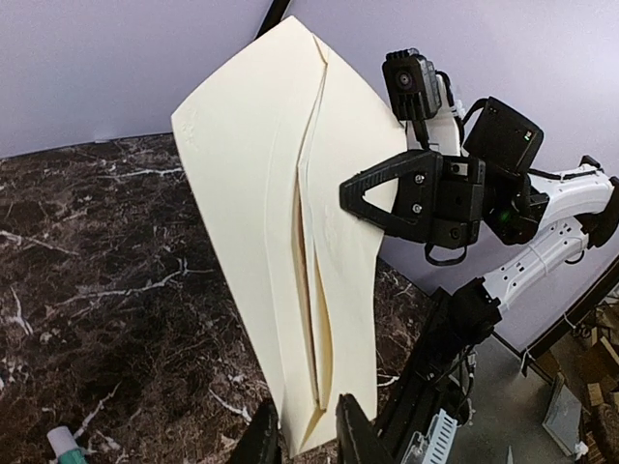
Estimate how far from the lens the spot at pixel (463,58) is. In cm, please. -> Around 56.5 cm
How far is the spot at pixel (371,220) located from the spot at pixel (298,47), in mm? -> Around 115 mm
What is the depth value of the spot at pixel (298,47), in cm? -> Around 17.0 cm
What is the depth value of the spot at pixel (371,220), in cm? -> Around 20.7 cm
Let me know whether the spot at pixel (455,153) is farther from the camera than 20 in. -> No
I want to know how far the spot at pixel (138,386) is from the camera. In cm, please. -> Around 29.1 cm
